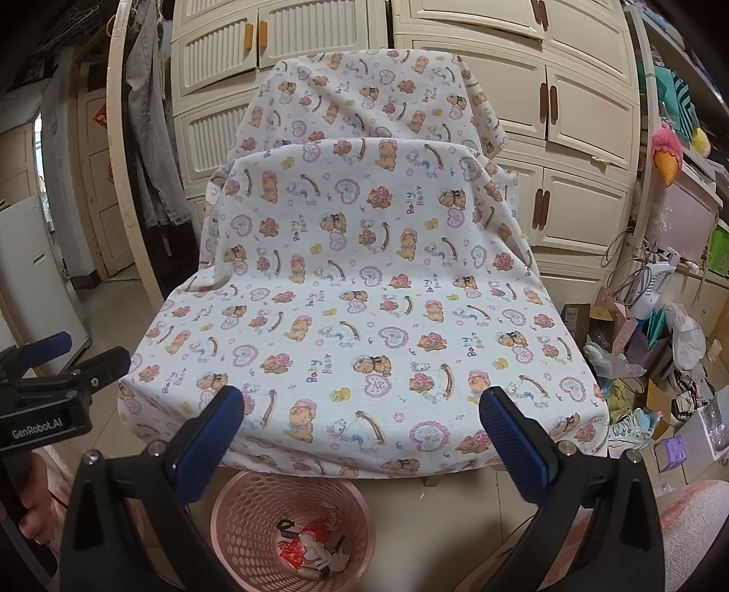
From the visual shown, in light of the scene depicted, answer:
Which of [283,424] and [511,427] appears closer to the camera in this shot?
[511,427]

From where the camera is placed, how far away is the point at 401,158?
31.8cm

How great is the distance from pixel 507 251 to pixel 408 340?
0.217 m

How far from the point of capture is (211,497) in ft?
1.560

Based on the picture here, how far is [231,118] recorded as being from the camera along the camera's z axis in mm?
495

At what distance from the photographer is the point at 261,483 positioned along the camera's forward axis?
0.381 m

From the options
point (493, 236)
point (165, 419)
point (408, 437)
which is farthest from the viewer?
point (493, 236)

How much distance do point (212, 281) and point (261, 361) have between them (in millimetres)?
204

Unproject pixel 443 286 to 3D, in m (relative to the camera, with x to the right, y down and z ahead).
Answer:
(0.119, -0.031, 0.396)

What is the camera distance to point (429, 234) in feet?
1.219

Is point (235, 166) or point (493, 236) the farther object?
point (493, 236)

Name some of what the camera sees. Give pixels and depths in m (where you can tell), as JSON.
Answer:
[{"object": "bear-print sheet", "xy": [365, 296], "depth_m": 0.377}, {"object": "cluttered floor", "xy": [647, 364]}]

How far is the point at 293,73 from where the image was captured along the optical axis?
40.0 centimetres

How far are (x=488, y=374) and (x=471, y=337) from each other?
5.6cm

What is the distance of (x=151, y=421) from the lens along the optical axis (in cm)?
28.2

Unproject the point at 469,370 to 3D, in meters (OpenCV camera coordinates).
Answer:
(0.106, 0.063, 0.259)

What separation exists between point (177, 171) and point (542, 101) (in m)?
0.933

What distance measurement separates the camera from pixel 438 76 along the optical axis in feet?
1.240
